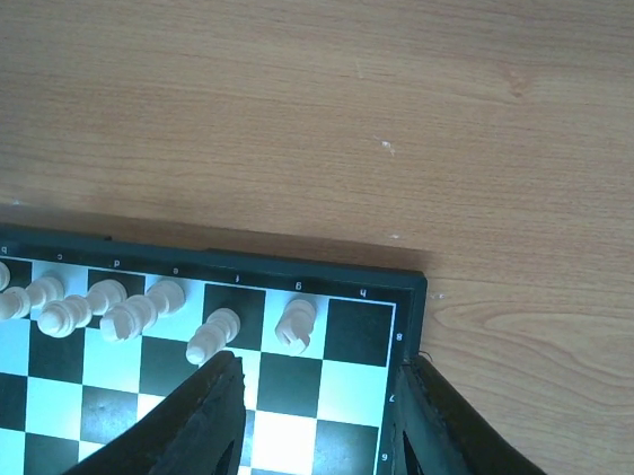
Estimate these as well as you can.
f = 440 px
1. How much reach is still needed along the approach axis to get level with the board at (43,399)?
Approximately 0.097 meters
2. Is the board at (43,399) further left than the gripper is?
Yes
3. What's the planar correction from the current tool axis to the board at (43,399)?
Left by 0.152 meters / down by 0.118 meters
